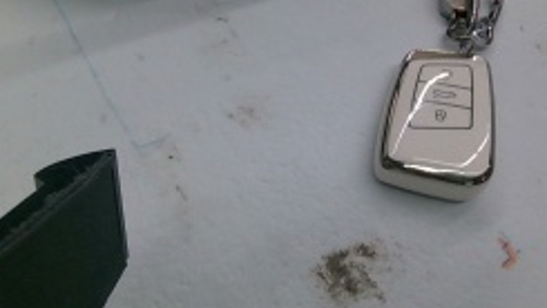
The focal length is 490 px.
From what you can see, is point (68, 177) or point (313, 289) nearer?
point (68, 177)

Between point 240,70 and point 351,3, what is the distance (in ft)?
0.228

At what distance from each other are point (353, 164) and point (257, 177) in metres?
0.037

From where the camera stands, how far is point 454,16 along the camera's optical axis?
22.3 cm

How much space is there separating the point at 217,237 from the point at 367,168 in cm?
6.1

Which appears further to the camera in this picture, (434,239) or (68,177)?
(434,239)

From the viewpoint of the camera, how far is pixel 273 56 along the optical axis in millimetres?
212

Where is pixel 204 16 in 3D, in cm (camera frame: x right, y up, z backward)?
(-3.2, 6.3, -22.4)

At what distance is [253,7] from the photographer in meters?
0.229

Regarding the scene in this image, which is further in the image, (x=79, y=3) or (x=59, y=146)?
(x=79, y=3)

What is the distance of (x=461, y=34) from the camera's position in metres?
0.218

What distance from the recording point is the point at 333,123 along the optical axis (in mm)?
193

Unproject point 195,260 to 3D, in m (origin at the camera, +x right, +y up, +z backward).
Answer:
(-0.025, -0.035, -0.161)

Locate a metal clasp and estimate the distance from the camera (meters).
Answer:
(476, 5), 0.226 meters

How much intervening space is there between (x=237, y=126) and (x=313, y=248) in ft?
0.189

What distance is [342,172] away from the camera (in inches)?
7.12

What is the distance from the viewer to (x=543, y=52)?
0.719 feet

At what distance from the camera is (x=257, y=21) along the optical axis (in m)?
0.224
